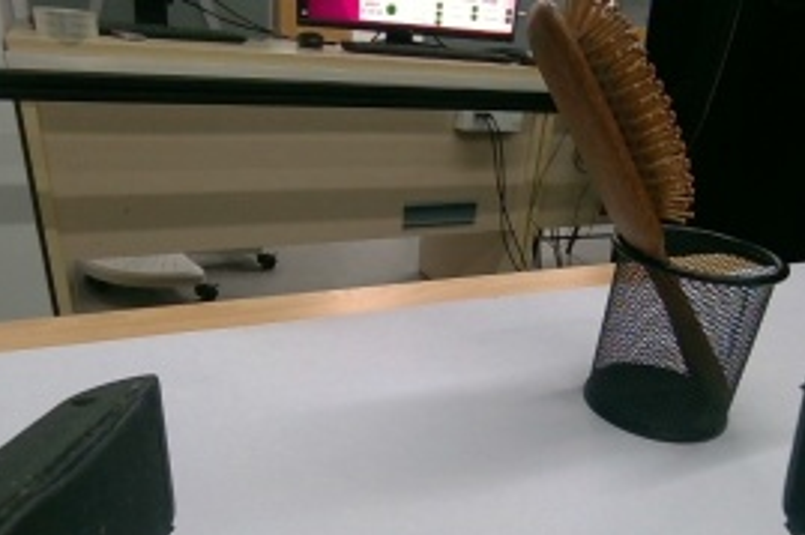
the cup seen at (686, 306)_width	7.6 centimeters
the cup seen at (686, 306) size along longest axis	12.5 centimeters
